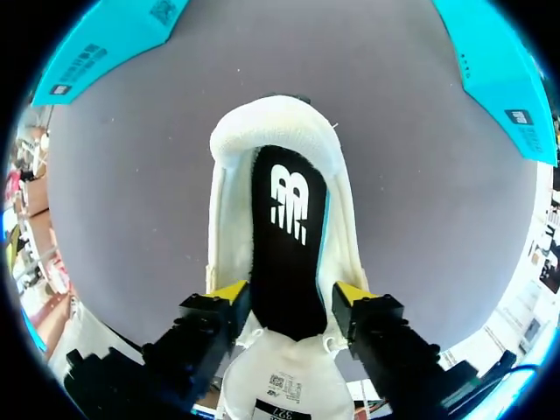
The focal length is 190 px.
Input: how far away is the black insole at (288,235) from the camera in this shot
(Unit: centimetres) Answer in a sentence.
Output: Seen from the camera, the black insole at (288,235) lies at a depth of 14.3cm.
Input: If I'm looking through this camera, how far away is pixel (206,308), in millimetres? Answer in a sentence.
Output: From where the picture was taken, pixel (206,308) is about 64mm away.
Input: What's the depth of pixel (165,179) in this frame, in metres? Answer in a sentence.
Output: Looking through the camera, pixel (165,179) is about 0.164m away.
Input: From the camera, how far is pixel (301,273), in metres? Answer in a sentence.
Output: The estimated depth of pixel (301,273) from the camera is 0.142m.
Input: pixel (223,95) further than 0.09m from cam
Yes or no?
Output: Yes.
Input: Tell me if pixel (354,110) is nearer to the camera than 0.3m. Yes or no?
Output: Yes.
